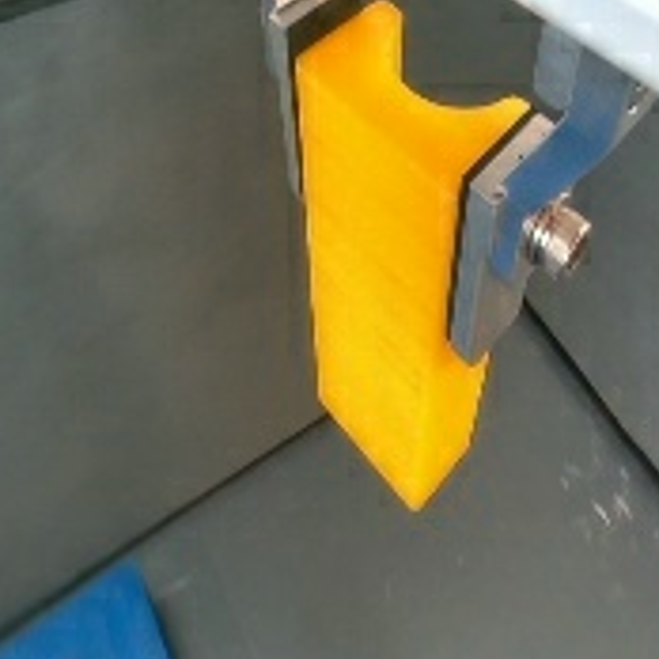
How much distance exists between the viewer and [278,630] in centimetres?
31.8

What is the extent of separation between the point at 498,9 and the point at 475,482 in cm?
23.9

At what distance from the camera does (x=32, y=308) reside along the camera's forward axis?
303mm

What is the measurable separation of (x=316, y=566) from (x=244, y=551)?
42 millimetres

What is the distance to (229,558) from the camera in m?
0.337

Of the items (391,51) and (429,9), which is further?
(429,9)

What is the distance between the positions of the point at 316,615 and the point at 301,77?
0.819 ft

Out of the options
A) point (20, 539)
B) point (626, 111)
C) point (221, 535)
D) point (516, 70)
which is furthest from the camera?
point (516, 70)

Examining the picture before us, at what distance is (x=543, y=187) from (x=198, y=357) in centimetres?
26.3

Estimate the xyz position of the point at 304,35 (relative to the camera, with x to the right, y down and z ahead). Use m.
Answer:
(-0.005, -0.047, 0.128)

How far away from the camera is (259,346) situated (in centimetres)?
35.1

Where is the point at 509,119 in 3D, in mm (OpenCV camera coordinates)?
(36, -31, 116)

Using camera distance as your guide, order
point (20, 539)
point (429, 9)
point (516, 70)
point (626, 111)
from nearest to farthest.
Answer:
point (626, 111) < point (20, 539) < point (429, 9) < point (516, 70)

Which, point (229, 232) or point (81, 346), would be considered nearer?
point (81, 346)

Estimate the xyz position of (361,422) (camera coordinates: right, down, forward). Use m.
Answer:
(0.010, 0.021, 0.180)

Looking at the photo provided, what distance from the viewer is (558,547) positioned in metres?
0.342

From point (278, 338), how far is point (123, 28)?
0.485ft

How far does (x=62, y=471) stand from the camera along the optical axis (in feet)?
1.032

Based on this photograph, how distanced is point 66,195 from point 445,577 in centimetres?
25.4

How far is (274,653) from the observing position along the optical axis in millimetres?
313

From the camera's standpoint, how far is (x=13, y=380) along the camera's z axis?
30.3 cm

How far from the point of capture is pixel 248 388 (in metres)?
0.350

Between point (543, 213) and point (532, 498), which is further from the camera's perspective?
point (532, 498)
